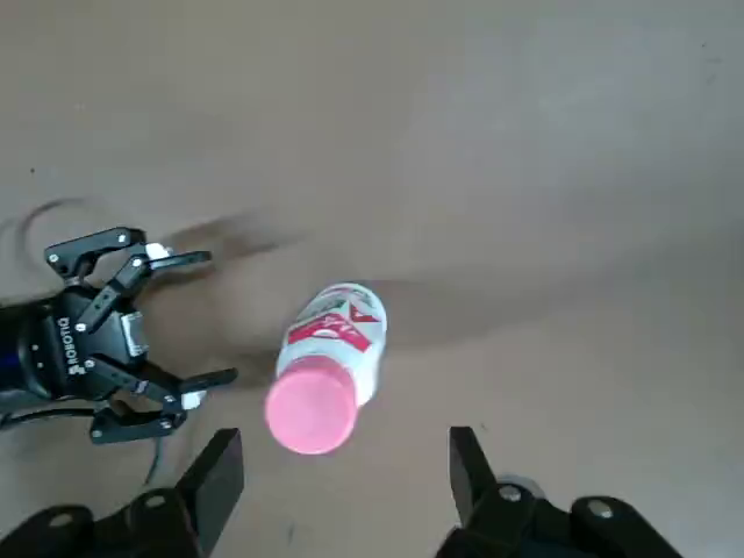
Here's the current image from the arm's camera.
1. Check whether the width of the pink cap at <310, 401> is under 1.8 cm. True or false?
false
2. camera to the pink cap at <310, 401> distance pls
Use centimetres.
roughly 19.0 cm
